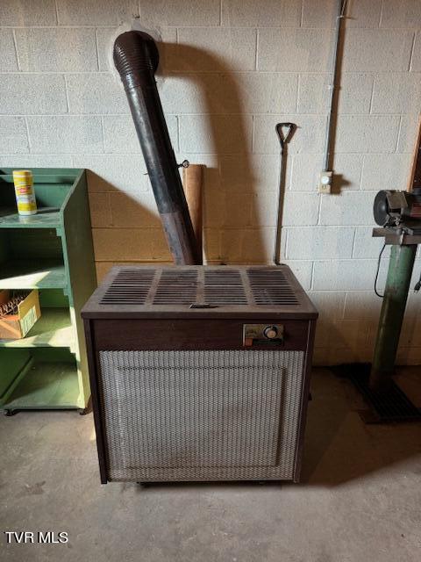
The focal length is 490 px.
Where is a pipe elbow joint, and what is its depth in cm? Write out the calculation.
Position in the image: (135, 57)
Opposite edges: (132, 87), (136, 31)
Apparent size = sqrt((136 - 132)**2 + (87 - 31)**2) = 56 px
Real size ~ 24.6 cm
Distance from the camera = focal length * real size / apparent size = 490 * 24.6 / 56 = 215.2 cm
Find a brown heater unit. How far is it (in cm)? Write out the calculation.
Position in the image: (200, 372)
Opposite edges: (91, 376), (309, 369)
Apparent size = sqrt((309 - 91)**2 + (376 - 369)**2) = 218 px
Real size ~ 80.5 cm
Distance from the camera = focal length * real size / apparent size = 490 * 80.5 / 218 = 180.9 cm
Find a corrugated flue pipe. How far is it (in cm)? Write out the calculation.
Position in the image: (155, 141)
Opposite edges: (127, 32), (187, 264)
Apparent size = sqrt((187 - 127)**2 + (264 - 32)**2) = 240 px
Real size ~ 107.5 cm
Distance from the camera = focal length * real size / apparent size = 490 * 107.5 / 240 = 219.5 cm
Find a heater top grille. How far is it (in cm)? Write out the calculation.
Position in the image: (200, 291)
Opposite edges: (91, 297), (303, 291)
Apparent size = sqrt((303 - 91)**2 + (297 - 291)**2) = 212 px
Real size ~ 80.8 cm
Distance from the camera = focal length * real size / apparent size = 490 * 80.8 / 212 = 186.8 cm
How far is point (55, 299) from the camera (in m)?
2.68
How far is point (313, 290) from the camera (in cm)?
266.7
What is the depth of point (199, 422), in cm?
183.1
